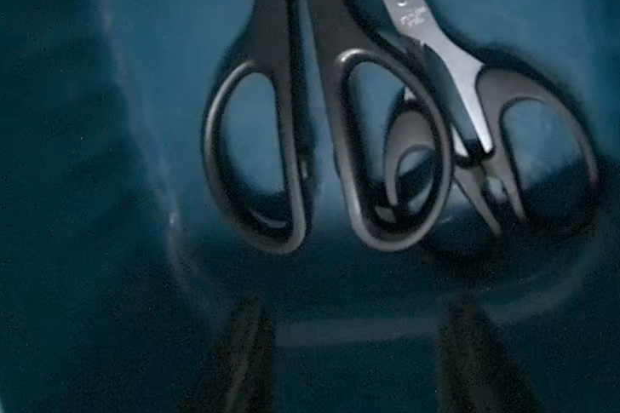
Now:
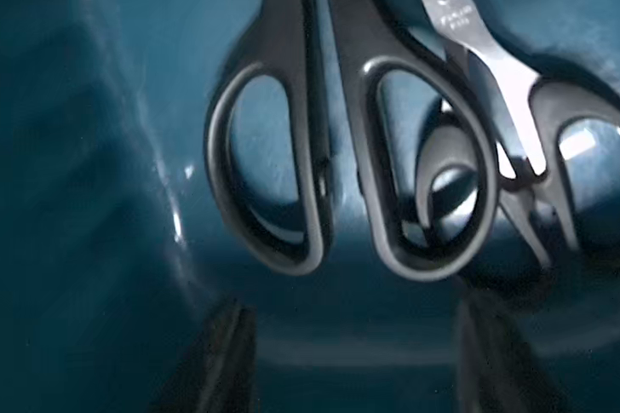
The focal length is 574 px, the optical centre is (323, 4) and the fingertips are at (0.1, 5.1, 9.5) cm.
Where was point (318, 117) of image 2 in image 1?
[300, 109]
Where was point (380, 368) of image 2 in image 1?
[358, 341]
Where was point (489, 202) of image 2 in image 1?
[445, 177]
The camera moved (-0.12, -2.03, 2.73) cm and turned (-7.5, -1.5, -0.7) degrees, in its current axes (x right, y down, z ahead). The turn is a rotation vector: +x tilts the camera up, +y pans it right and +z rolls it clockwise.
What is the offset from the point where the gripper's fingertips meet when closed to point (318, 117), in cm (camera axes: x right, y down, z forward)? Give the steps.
Same point in image 1: (300, 109)
Lens distortion: small
With the camera's turn undone = (300, 109) rotated by (7.5, 1.5, 0.7) degrees = (314, 32)
Shift in y = 32 - 117 = -85 px
Pixels from centre = 32 - 4 = 28 px
Depth = (focal length × move down - pixels from centre × move ahead) / shift = (574 × (-2.03) - 28 × 2.73) / (-85) = (-1165.22 - 76.44) / (-85) = -1241.66 / (-85) = 14.6 cm
Right of the camera ≈ -0.1 cm
Down from the camera ≈ 2.7 cm
From the fingertips = (right, down, depth) - fingertips = (-0.1, 2.7, 14.6) - (0.1, 5.1, 9.5) = (-0.2, -2.4, 5.1) cm
Would closing now pinch that exact spot? no
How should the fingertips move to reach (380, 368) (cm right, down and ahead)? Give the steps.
Same point in image 1: (358, 341)
Lens distortion: small
With the camera's turn undone = (358, 341) rotated by (7.5, 1.5, 0.7) degrees = (367, 248)
Shift in y = 248 - 368 = -120 px
Pixels from centre = 248 - 4 = 244 px
Depth = (focal length × move down - pixels from centre × move ahead) / shift = (574 × (-2.03) - 244 × 2.73) / (-120) = (-1165.22 - 666.12) / (-120) = -1831.34 / (-120) = 15.3 cm
Right of the camera ≈ 1.5 cm
Down from the camera ≈ 9.1 cm
From the fingertips = (right, down, depth) - fingertips = (1.5, 9.1, 15.3) - (0.1, 5.1, 9.5) = (1.4, 4.0, 5.8) cm
Would closing now pinch that exact spot? no
